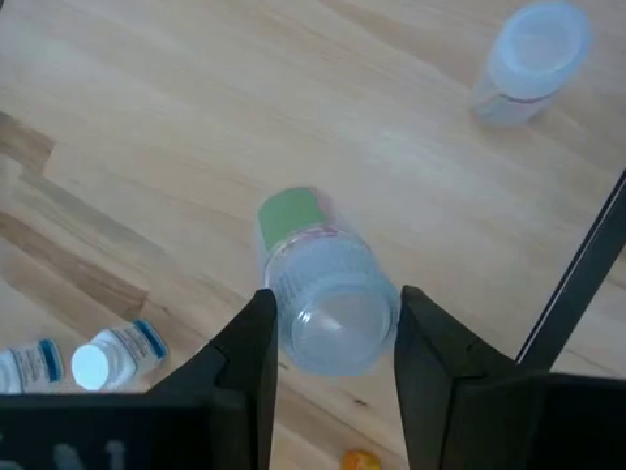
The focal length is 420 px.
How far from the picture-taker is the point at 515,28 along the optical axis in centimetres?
16.9

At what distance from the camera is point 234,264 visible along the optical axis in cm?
40.5

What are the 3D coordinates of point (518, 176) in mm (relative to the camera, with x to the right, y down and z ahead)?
(100, -28, 216)

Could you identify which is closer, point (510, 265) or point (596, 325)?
point (510, 265)

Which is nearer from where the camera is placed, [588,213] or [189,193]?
[588,213]

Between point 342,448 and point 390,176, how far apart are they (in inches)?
10.52

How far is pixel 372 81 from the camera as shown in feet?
0.767

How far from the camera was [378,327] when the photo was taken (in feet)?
0.283

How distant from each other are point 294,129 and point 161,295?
0.260m

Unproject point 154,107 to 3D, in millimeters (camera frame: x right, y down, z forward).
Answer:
(-101, -81, 263)

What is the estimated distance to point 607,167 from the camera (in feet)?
0.681

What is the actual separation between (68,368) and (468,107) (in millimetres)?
463

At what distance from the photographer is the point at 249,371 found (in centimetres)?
6.5

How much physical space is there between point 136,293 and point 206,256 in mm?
89

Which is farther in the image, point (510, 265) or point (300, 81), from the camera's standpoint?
point (300, 81)

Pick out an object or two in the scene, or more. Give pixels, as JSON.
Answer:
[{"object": "clear bluish medicine bottle", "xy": [327, 307]}]

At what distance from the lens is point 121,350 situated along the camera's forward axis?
14.04 inches

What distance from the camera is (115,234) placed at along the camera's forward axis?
0.435m
